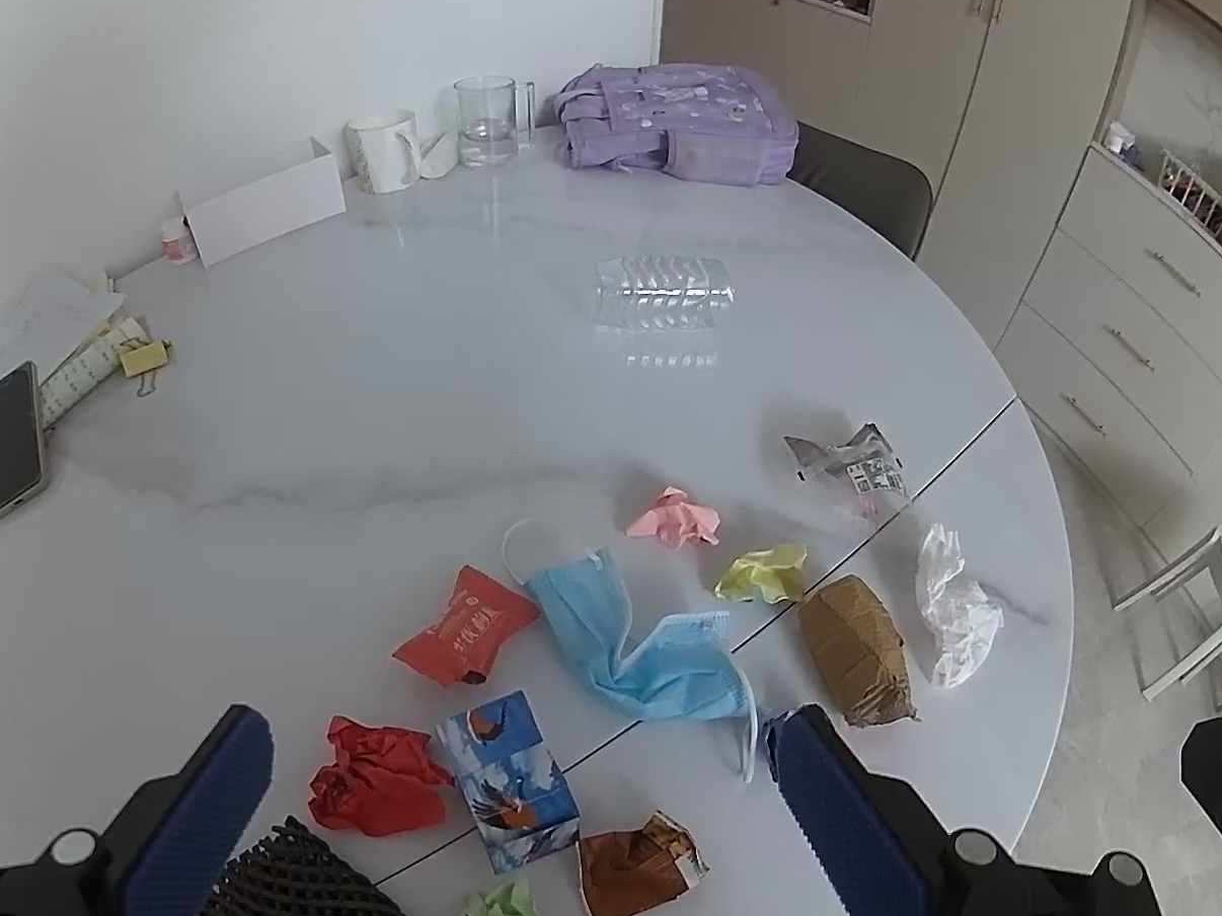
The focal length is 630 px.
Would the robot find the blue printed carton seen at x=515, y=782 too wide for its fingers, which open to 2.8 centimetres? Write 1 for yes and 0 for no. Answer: 1
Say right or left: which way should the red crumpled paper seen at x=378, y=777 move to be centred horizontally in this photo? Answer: right
